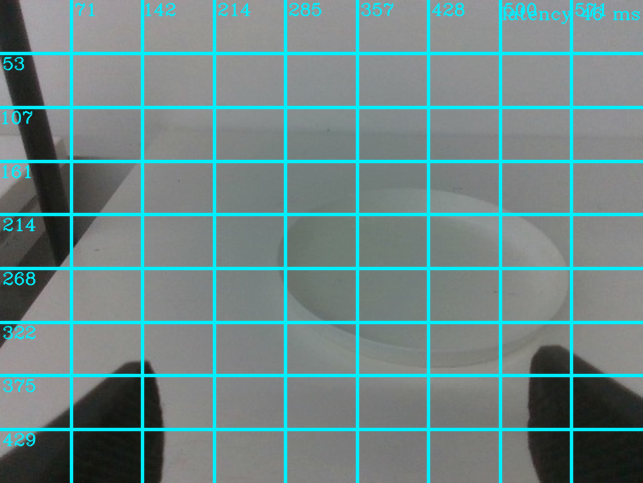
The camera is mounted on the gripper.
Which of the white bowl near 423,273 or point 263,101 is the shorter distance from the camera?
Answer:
the white bowl near 423,273
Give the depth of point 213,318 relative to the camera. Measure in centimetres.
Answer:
37.2 centimeters
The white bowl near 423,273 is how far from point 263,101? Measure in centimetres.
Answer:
29.6 centimeters
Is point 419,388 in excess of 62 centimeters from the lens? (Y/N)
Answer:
N
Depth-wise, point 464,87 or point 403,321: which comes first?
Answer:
point 403,321
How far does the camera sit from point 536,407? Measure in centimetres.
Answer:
11.3 centimeters
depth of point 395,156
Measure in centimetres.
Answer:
57.7 centimeters
